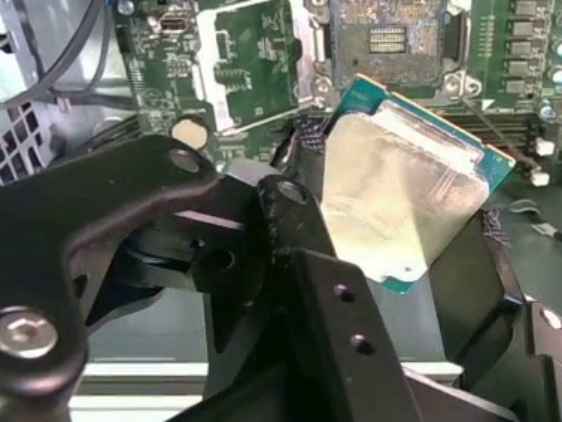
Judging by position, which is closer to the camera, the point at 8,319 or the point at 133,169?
the point at 8,319

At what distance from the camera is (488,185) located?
0.454 ft

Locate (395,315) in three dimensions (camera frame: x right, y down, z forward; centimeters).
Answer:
(5.3, 4.8, 26.8)

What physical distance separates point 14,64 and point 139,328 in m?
0.12

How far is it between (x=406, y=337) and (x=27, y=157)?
0.24 m

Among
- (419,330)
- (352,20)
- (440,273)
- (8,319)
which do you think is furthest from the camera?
(352,20)

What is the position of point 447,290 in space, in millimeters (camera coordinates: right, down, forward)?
(41, 19, 142)

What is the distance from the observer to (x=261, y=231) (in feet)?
0.35

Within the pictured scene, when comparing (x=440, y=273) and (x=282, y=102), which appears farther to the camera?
(x=282, y=102)

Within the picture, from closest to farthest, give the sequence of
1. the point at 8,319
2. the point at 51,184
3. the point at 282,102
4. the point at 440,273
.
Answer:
1. the point at 8,319
2. the point at 51,184
3. the point at 440,273
4. the point at 282,102

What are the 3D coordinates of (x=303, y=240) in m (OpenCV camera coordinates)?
(0.004, 0.005, 0.099)

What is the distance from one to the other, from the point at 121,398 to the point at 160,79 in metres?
0.17

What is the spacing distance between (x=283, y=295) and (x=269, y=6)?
0.811ft

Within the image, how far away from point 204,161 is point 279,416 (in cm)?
5.3

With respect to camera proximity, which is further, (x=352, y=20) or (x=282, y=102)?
(x=282, y=102)

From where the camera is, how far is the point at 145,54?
331mm

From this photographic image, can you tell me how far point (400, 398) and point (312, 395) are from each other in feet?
0.04

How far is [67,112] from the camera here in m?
0.37

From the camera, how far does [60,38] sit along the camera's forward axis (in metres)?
0.34

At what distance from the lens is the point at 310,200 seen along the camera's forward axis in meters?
0.12

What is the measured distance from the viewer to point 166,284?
0.10 m

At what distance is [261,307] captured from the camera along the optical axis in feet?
0.32

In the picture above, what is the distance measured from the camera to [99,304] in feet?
0.32
